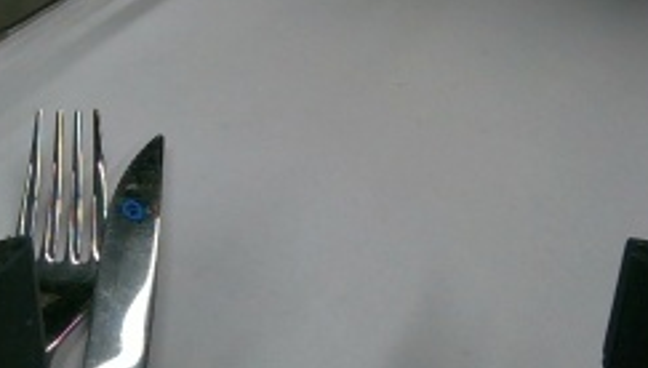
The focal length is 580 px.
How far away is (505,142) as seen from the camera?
21.4cm

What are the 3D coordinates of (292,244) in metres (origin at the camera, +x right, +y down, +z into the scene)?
(-0.009, 0.017, 0.164)

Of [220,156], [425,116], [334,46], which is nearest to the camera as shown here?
[220,156]

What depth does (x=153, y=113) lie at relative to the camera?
191mm

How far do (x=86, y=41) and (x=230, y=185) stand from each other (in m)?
0.087

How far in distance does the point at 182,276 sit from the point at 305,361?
39 millimetres

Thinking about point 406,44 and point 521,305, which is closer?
point 521,305

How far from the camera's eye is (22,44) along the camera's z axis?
0.203 metres

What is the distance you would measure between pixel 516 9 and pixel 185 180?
0.616 feet

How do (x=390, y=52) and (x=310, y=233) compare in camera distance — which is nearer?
(x=310, y=233)

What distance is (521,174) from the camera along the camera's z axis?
0.203 m

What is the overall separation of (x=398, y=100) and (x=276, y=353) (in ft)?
0.376

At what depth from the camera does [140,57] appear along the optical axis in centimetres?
21.0

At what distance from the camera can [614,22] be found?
0.290m

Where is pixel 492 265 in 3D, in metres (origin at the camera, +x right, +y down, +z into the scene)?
(0.049, 0.024, 0.173)

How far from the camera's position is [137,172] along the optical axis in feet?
0.541

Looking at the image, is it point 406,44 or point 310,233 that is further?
point 406,44

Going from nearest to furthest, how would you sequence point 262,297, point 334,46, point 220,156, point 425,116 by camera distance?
point 262,297, point 220,156, point 425,116, point 334,46

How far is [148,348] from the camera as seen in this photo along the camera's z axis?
131mm

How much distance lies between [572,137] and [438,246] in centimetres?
8.3

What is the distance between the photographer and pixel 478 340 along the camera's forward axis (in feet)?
0.507

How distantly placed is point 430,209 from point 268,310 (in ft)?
0.212

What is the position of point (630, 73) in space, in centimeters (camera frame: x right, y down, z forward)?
(13.0, -4.7, 26.1)
